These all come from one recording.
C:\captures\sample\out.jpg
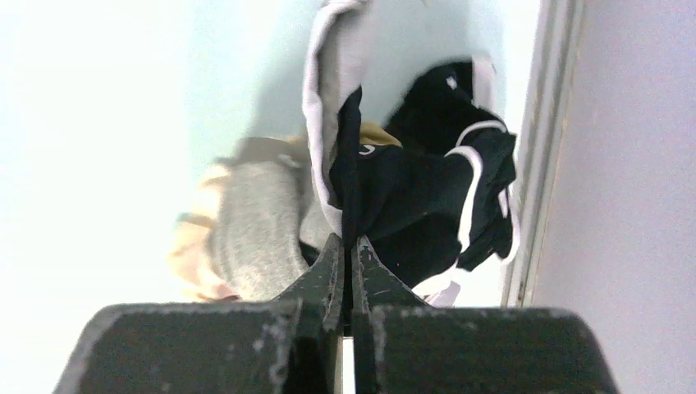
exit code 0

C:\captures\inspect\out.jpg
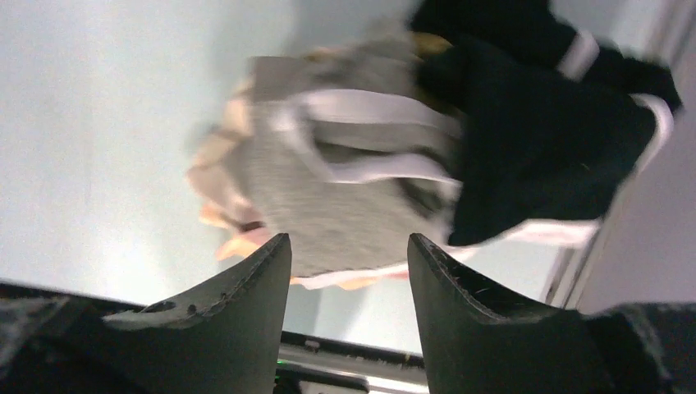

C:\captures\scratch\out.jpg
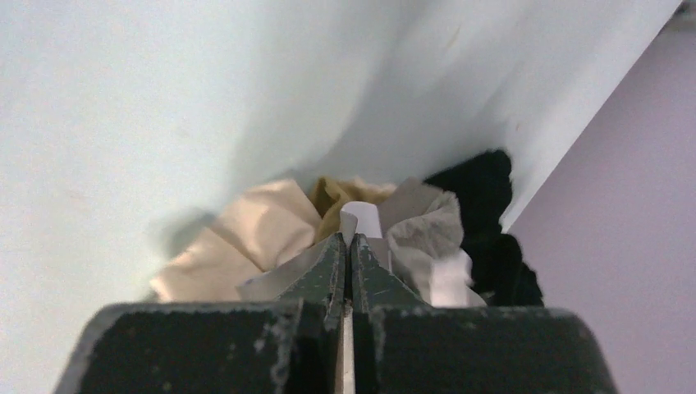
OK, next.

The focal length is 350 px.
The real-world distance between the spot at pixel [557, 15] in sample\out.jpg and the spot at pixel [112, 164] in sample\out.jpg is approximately 45.2 centimetres.
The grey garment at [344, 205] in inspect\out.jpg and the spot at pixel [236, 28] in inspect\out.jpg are 16.5 centimetres apart.
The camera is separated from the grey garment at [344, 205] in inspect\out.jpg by 22.7 centimetres.
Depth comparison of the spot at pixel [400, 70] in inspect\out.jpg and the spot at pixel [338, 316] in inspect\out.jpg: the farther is the spot at pixel [338, 316] in inspect\out.jpg.
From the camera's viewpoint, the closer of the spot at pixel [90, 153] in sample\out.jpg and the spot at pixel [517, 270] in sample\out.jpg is the spot at pixel [90, 153] in sample\out.jpg.
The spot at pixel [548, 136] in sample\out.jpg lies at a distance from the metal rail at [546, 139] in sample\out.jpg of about 0.6 centimetres.
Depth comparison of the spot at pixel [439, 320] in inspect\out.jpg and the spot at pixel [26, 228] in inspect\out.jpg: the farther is the spot at pixel [26, 228] in inspect\out.jpg.
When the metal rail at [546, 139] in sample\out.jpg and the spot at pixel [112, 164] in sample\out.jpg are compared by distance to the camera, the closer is the spot at pixel [112, 164] in sample\out.jpg.
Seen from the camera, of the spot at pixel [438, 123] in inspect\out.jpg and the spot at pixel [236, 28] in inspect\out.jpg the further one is the spot at pixel [236, 28] in inspect\out.jpg.
